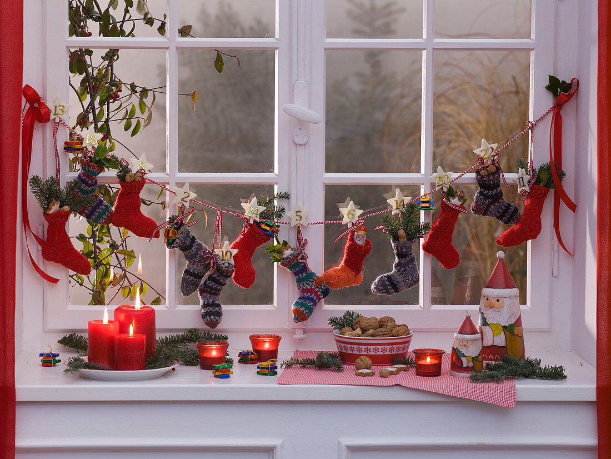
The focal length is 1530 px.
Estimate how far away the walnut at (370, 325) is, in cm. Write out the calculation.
Endpoints: (358, 324), (378, 324)
Physical span ≈ 4.3 cm
Span in the image = 378 - 358 = 20 px
Distance from the camera = focal length × physical span / span in the image = 1530 × 4.3 / 20 = 328.9 cm
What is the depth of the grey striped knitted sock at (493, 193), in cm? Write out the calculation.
Endpoints: (497, 166), (497, 220)
Physical span ≈ 11.6 cm
Span in the image = 220 - 166 = 54 px
Distance from the camera = focal length × physical span / span in the image = 1530 × 11.6 / 54 = 328.7 cm
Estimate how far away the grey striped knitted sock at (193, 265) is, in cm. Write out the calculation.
Endpoints: (180, 229), (198, 288)
Physical span ≈ 13.3 cm
Span in the image = √((198 - 180)² + (288 - 229)²) = 62 px
Distance from the camera = focal length × physical span / span in the image = 1530 × 13.3 / 62 = 328.2 cm
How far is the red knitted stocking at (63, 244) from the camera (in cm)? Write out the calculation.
Endpoints: (58, 211), (82, 274)
Physical span ≈ 14.6 cm
Span in the image = √((82 - 58)² + (274 - 211)²) = 67 px
Distance from the camera = focal length × physical span / span in the image = 1530 × 14.6 / 67 = 333.4 cm
